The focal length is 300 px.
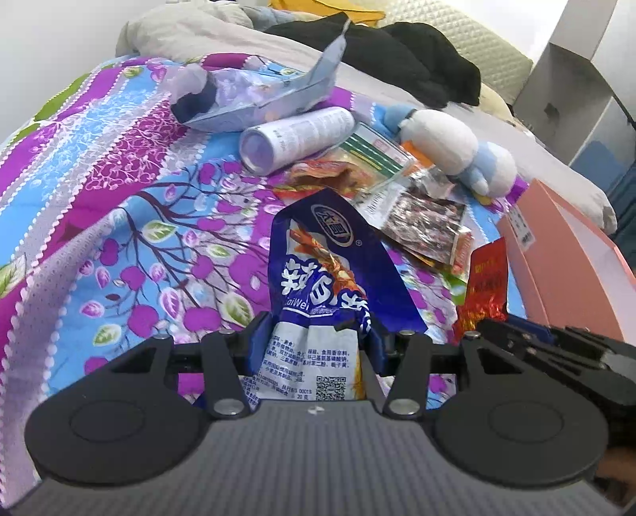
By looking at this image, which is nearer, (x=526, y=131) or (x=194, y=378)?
(x=194, y=378)

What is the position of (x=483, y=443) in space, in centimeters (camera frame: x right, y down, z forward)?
(3.3, 3.9, 4.2)

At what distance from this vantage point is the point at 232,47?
0.508 meters

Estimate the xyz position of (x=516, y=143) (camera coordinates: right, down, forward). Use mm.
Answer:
(611, -324, 722)

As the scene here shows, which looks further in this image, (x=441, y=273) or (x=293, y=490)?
(x=441, y=273)

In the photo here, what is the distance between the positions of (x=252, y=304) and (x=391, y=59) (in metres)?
0.700

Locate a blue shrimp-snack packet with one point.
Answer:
(330, 262)

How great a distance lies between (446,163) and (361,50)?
1.342ft

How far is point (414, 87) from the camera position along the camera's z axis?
2.126 feet

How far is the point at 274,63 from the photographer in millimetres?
486

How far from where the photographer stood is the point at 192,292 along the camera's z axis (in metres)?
0.203

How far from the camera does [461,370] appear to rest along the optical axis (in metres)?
0.080

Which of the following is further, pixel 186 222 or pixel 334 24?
pixel 334 24

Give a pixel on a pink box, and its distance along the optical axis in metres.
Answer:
(565, 278), 0.267 metres

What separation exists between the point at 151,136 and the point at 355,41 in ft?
1.854

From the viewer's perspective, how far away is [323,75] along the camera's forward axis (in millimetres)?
332

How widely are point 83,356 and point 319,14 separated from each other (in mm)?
1749

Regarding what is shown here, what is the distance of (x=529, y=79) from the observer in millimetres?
1443

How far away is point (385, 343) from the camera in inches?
4.10
